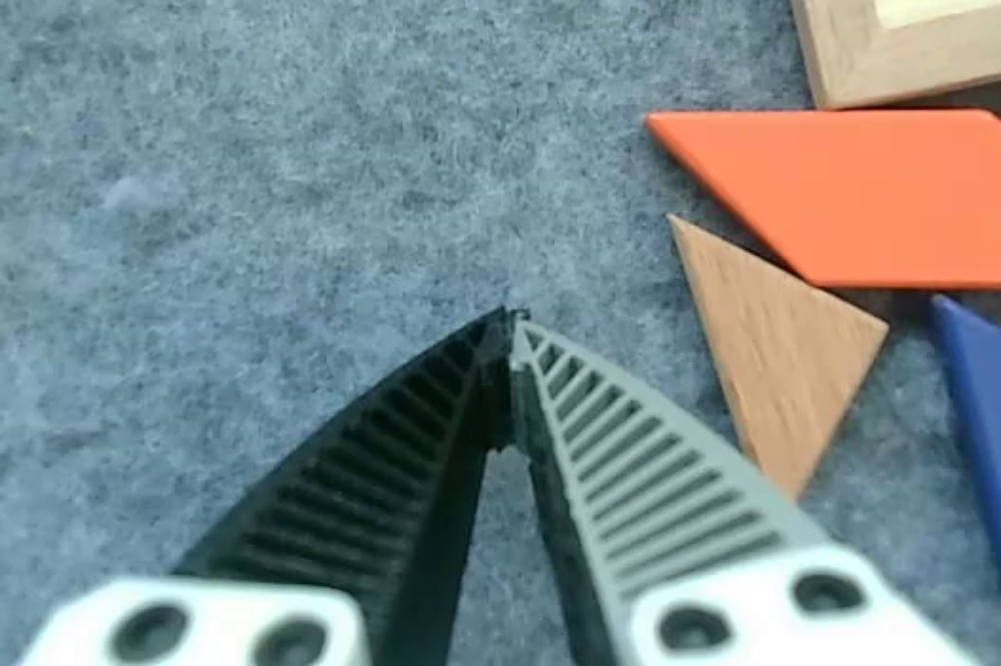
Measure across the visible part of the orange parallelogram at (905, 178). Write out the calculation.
Real span ≈ 2.5 cm
Edge pixels: (905, 111), (905, 287)
Span in the image = 287 - 111 = 176 px
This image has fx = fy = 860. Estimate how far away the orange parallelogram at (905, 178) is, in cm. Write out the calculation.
Distance = focal length × real span / span in the image = 860 × 2.5 / 176 = 12.2 cm
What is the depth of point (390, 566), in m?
0.081
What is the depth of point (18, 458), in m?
0.142
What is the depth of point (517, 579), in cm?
13.2
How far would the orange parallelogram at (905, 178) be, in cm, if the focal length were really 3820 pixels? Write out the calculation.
Distance = focal length × real span / span in the image = 3820 × 2.5 / 176 = 54.3 cm
